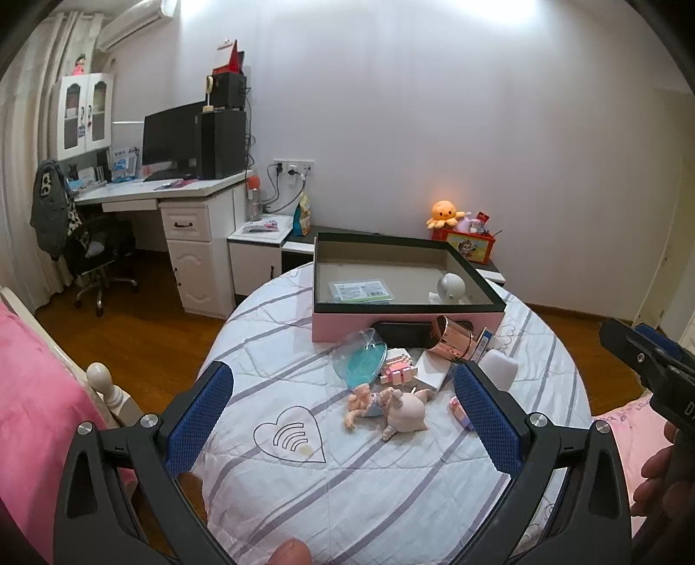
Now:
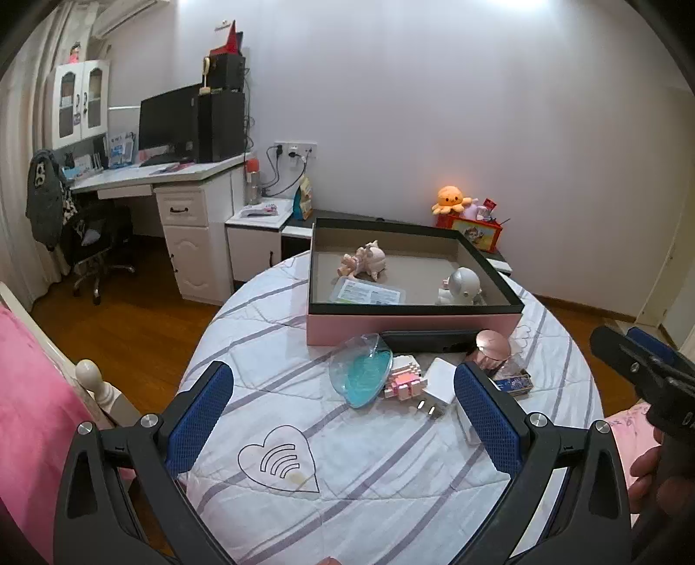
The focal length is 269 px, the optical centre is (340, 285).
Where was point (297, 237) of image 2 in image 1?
[296, 252]
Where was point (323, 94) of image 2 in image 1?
[321, 113]
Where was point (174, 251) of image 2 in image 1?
[177, 265]
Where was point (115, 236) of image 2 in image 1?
[117, 249]
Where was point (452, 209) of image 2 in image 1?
[446, 223]
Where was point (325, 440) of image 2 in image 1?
[330, 418]
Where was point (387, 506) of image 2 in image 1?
[386, 475]
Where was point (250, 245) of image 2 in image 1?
[251, 260]
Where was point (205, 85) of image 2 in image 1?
[208, 103]
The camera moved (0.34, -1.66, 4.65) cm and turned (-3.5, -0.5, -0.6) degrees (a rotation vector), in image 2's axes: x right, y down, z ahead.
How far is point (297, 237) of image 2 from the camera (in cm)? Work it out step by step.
Same point in image 1: (296, 252)
Lens distortion: small
With the camera's turn undone = (296, 252) rotated by (3.5, 0.5, 0.6) degrees = (298, 235)
Disparity in y = 235 − 237 = -2 px, too small to triangulate
Estimated depth ≈ 124.1 cm
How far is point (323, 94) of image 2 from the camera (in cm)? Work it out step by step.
Same point in image 1: (321, 113)
Lens distortion: too large to triangulate
Estimated depth ≈ 114.6 cm
